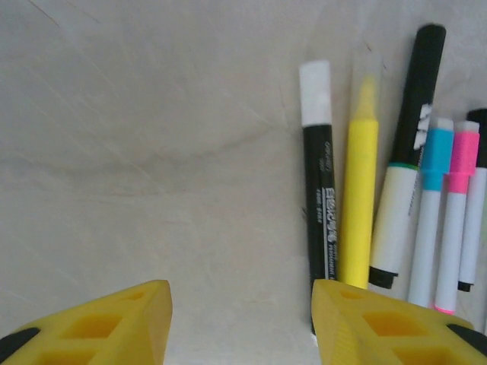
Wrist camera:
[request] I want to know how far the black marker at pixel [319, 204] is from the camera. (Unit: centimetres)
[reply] 14.8 cm.
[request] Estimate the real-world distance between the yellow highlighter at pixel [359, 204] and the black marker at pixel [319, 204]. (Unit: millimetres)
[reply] 23 mm.
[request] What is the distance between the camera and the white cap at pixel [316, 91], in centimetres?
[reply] 15.7 cm.
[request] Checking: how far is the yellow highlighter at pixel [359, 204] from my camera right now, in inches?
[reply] 6.0 in.
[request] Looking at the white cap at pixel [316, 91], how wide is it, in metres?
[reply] 0.016 m.
